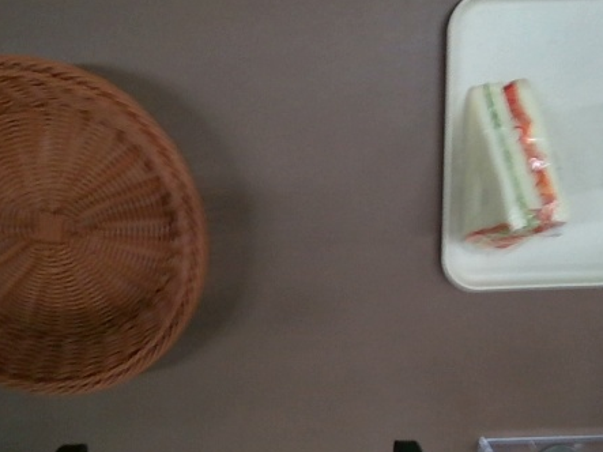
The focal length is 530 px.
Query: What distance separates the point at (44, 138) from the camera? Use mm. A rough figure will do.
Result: 478
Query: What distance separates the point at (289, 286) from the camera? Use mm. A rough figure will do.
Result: 513
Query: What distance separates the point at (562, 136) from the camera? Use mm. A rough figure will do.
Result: 474
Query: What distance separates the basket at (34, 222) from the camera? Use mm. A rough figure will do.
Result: 498
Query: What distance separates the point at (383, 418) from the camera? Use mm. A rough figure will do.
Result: 539
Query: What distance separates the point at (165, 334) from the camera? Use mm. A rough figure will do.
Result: 463
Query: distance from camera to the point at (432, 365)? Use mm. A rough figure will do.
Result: 525
